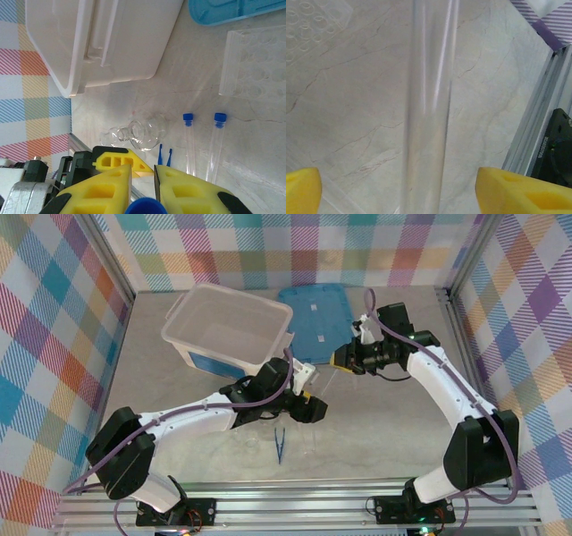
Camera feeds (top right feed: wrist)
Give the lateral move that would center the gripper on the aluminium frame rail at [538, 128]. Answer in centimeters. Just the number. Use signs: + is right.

23.1

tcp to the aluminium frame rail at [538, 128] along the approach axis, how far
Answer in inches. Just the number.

9.3

